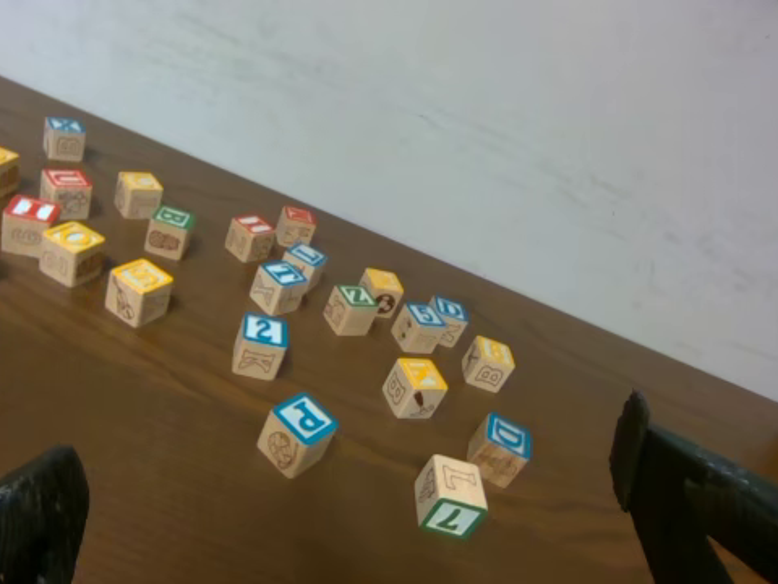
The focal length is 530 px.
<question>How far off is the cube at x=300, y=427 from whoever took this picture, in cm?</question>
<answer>28.9</answer>
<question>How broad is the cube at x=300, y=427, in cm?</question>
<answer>4.2</answer>
